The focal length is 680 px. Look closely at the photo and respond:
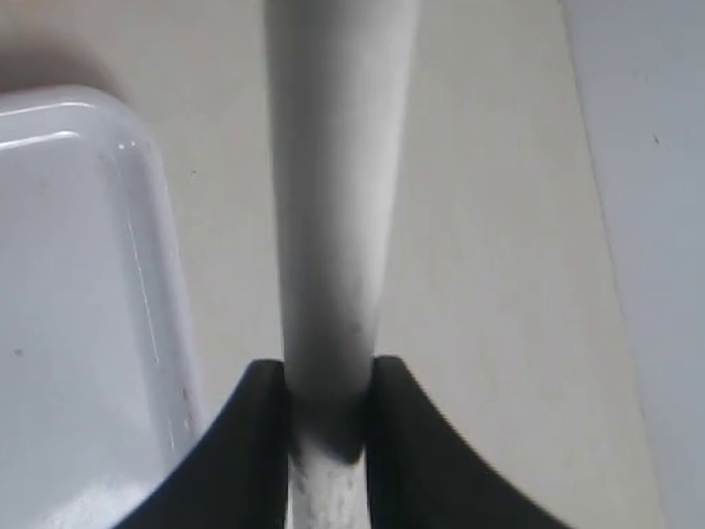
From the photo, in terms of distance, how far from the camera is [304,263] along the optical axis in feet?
0.308

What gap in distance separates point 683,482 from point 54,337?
0.560m

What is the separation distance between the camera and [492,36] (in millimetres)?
377

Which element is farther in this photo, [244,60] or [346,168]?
[244,60]

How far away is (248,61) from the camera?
27.6 centimetres

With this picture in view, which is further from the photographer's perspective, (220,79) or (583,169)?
(583,169)

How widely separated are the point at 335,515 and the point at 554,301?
0.391 m

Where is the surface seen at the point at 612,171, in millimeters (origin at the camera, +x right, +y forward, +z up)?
(165, 443, 60)

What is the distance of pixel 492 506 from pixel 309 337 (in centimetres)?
3.5

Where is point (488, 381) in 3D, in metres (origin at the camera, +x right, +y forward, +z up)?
(0.085, 0.443, -0.073)

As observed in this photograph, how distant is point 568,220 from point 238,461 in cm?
41.8

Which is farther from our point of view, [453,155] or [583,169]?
[583,169]

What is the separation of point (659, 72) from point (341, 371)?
342mm

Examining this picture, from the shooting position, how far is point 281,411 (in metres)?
0.102

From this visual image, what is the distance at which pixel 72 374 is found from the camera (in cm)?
25.0

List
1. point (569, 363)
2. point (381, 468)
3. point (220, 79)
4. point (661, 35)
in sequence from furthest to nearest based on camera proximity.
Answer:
point (569, 363) → point (661, 35) → point (220, 79) → point (381, 468)

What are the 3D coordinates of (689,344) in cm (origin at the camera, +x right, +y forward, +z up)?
(23.3, 49.6, -5.4)

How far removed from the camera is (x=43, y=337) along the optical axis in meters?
0.239

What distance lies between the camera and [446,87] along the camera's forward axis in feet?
1.183

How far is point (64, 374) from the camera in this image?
247 millimetres

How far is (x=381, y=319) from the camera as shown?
36.5cm

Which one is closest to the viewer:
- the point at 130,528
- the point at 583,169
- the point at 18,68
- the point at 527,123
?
the point at 130,528

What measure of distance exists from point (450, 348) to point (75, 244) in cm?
23.8
